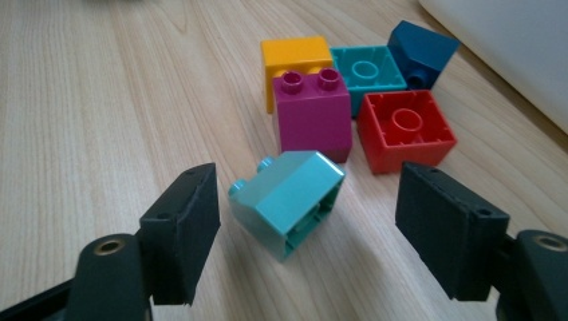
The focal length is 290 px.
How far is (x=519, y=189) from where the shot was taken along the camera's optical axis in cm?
13.3

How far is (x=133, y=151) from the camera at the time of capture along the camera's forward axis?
140 mm

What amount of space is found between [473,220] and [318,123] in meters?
0.072

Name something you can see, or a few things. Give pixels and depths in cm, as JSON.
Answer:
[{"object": "light teal brick", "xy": [288, 197], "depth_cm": 9.4}, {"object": "purple brick", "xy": [312, 114], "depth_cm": 12.3}]

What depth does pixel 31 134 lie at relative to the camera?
0.473ft

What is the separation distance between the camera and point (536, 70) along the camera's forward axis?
0.472 feet

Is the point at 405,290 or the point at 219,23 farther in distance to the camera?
the point at 219,23

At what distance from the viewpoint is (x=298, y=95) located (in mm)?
123

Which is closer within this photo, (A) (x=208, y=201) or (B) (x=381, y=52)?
(A) (x=208, y=201)

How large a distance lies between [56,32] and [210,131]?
0.459 ft

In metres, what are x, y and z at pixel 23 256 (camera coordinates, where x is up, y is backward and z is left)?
(-0.037, -0.112, 0.101)

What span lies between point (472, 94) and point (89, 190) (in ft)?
0.675

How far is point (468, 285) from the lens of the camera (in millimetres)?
69

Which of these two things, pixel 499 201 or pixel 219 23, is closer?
pixel 499 201

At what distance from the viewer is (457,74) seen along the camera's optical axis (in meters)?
0.177

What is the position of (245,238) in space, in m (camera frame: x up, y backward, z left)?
(-0.032, -0.118, 0.015)

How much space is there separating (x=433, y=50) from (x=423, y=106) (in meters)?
0.029

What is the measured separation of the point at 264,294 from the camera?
107 mm
